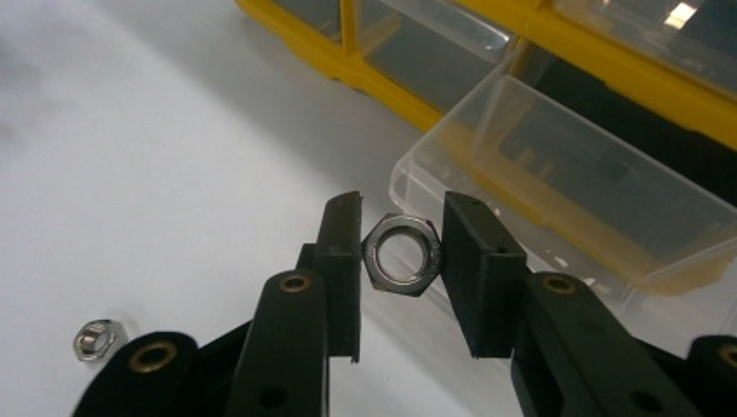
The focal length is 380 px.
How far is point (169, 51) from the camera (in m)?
0.322
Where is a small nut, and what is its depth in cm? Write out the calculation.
Position in the image: (101, 337)
Edges: (99, 320), (99, 360)
Size in the image = 360 - 320 = 40 px
True size ≈ 2.1 cm
Depth = focal length × true size / size in the image = 380 × 2.1 / 40 = 19.9 cm
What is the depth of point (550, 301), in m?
0.066
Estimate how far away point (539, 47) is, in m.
0.178
